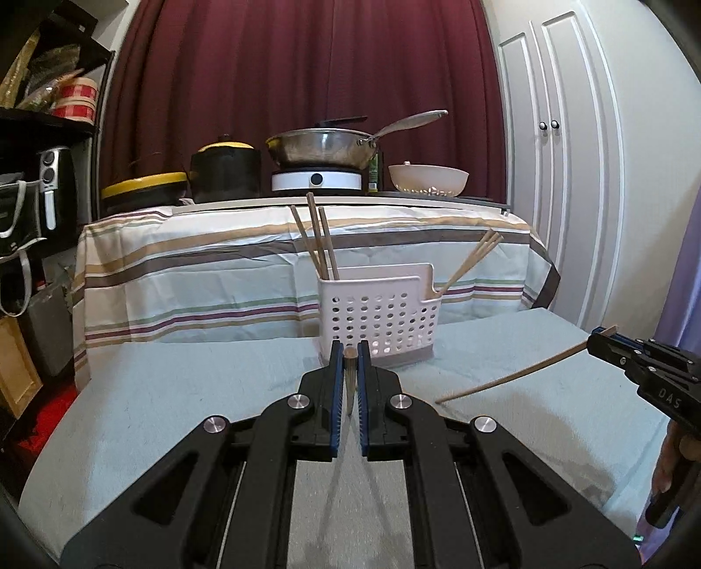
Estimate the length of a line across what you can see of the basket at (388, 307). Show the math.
Physical size ≈ 14.0 cm
Edge pixels: (377, 266), (381, 358)
Size in the image = √((381 - 377)² + (358 - 266)²) = 92 px
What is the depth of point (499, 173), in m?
0.960
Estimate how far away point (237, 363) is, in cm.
39.0
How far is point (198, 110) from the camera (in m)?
0.777
